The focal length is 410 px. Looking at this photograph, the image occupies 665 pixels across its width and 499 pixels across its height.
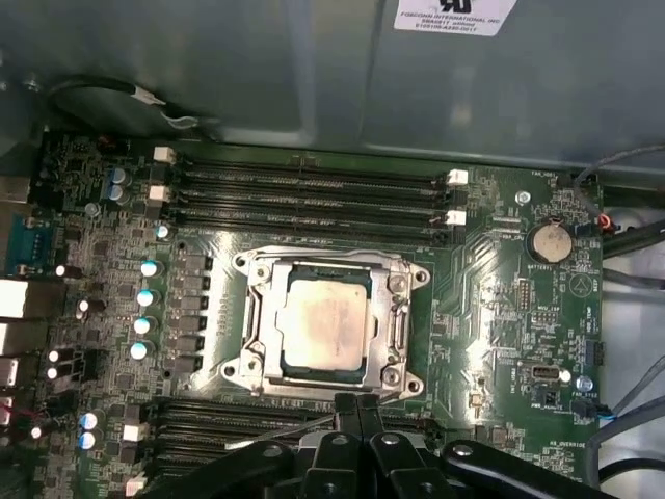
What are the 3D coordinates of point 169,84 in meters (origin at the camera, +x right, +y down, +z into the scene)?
(-0.067, -0.071, 0.171)

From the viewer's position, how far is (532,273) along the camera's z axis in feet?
0.706

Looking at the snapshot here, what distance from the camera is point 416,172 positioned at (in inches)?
8.58

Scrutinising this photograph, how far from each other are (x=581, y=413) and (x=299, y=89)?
206mm

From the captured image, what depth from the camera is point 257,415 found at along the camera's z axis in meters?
0.206

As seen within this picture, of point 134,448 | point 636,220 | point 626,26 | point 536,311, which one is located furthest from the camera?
point 636,220

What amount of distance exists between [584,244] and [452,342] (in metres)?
0.088

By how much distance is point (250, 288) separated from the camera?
0.686 ft

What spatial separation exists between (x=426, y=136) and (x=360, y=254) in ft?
0.217

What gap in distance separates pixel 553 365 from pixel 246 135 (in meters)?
0.199

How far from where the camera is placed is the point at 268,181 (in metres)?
0.218

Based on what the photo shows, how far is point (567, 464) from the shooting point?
0.206m

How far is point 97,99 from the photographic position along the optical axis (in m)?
0.182

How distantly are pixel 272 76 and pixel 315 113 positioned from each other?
3.1cm

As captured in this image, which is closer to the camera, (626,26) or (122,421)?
(626,26)

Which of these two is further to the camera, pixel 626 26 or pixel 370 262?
pixel 370 262

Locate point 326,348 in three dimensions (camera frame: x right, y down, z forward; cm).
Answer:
(-0.2, 4.6, 20.3)

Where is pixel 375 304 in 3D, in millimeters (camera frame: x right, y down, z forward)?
(23, 25, 206)

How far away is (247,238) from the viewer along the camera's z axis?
0.709 ft

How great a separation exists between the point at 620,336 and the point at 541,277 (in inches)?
2.41

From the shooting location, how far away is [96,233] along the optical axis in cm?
21.6

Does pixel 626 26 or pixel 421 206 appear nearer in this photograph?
pixel 626 26

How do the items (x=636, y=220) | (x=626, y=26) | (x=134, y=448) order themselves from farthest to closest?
(x=636, y=220)
(x=134, y=448)
(x=626, y=26)
